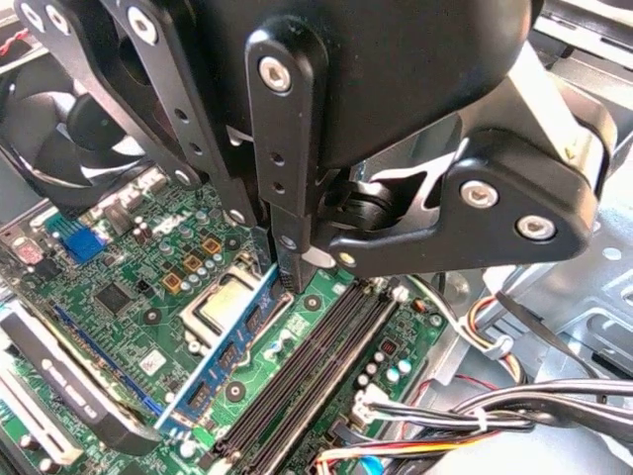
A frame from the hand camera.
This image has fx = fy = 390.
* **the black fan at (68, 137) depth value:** 21 cm
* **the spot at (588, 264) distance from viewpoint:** 17 cm
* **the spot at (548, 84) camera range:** 7 cm
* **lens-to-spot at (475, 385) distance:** 26 cm
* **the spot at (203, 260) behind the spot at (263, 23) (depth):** 22 cm
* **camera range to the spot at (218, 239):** 29 cm
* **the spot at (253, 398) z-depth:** 23 cm
